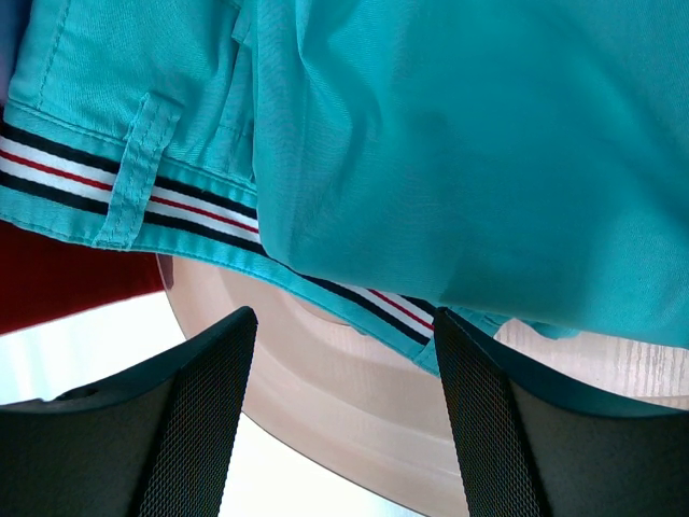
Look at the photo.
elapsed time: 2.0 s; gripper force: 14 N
Work out which of the spot at pixel 378,386 and the teal trousers at 452,140 is closer to the camera.
Answer:
The teal trousers at 452,140
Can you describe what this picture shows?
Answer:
A two-fingered gripper is positioned over a pale pinkish round container with a teal garment and other cloth in and around it, on a white surface.
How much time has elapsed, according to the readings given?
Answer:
The elapsed time is 2.0 s.
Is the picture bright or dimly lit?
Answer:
The picture is brightly lit.
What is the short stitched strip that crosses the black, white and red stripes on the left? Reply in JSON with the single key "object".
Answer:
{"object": "belt loop"}
